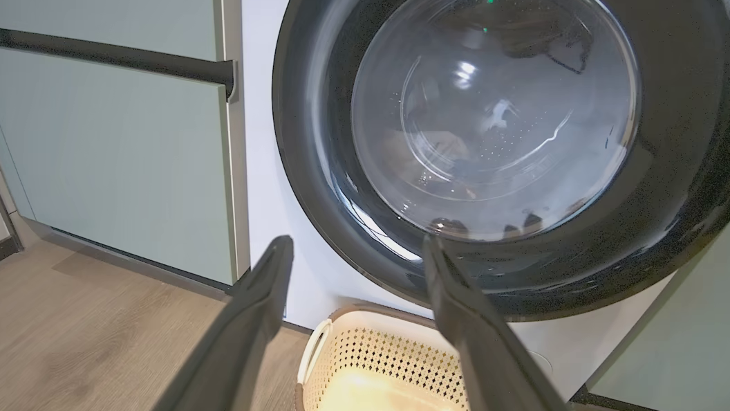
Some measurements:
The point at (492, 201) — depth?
44.3 cm.
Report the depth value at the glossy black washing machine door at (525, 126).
39.3 cm.
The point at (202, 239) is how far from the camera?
62.1 cm.
